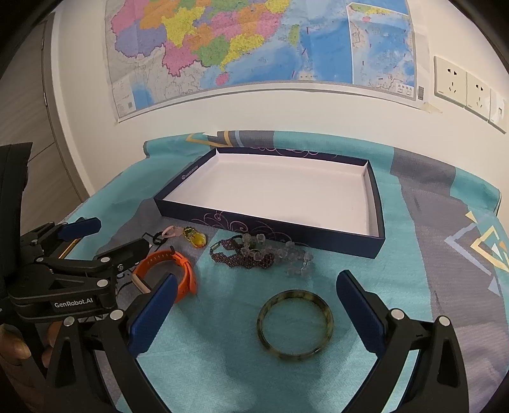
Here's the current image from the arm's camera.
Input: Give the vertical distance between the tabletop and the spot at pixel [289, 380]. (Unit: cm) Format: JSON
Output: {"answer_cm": 0.0}
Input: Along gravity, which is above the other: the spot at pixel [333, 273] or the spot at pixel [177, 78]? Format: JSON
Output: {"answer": "spot at pixel [177, 78]"}
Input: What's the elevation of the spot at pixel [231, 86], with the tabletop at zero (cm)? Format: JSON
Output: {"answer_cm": 15.1}
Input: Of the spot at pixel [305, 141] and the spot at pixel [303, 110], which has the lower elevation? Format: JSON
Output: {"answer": "spot at pixel [305, 141]"}
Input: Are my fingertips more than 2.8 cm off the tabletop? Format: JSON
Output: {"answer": true}
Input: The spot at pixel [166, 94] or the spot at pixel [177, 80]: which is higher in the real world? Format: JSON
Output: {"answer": "spot at pixel [177, 80]"}
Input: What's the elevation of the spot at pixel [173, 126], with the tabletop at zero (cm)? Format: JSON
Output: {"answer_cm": 6.9}
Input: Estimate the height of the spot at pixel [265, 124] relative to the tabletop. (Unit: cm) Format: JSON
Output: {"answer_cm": 5.6}
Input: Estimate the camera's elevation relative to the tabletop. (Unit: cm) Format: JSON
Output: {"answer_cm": 16.1}
